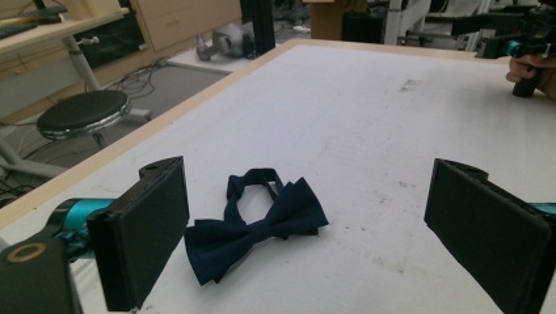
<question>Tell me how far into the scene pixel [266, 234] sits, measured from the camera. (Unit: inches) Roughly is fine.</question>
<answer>9 inches.</answer>
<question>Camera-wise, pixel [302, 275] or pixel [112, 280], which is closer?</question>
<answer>Pixel [112, 280].</answer>
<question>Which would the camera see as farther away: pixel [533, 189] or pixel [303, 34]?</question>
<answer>Pixel [303, 34].</answer>
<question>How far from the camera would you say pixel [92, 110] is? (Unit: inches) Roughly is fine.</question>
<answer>41 inches.</answer>
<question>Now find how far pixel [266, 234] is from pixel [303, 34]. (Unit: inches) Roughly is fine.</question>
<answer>119 inches.</answer>
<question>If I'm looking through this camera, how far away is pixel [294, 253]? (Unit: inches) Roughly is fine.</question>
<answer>10 inches.</answer>
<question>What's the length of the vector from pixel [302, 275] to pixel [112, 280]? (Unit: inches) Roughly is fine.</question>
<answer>7 inches.</answer>
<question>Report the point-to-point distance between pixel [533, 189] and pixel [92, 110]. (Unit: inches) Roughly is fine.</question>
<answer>48 inches.</answer>
